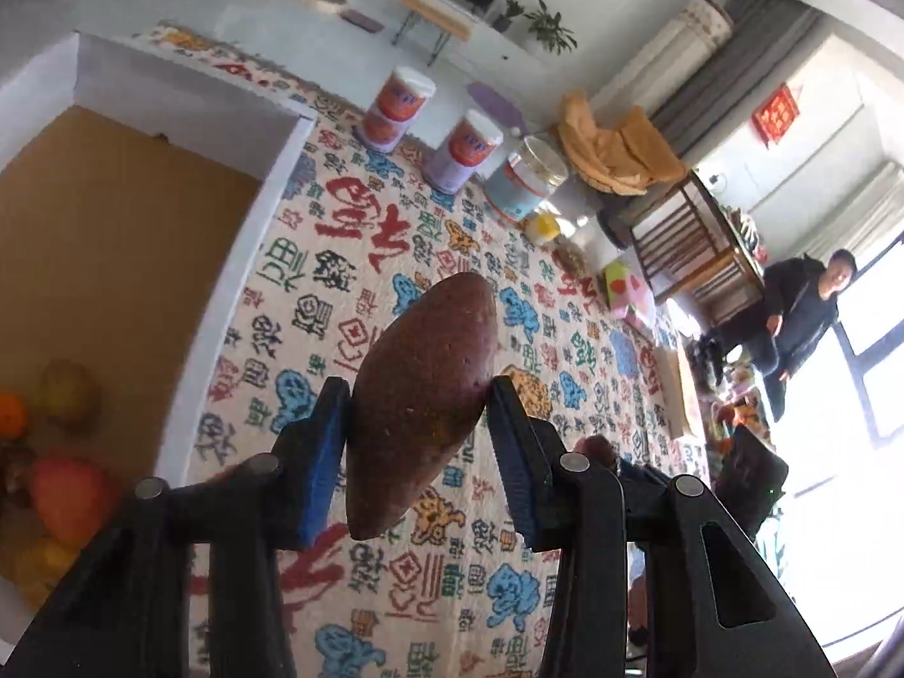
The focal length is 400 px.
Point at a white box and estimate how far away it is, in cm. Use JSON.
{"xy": [241, 271], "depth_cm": 23.8}
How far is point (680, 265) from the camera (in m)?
2.004
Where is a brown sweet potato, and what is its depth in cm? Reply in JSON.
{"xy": [421, 400], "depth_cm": 10.9}
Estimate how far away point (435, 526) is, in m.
0.312
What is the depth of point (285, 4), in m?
1.890
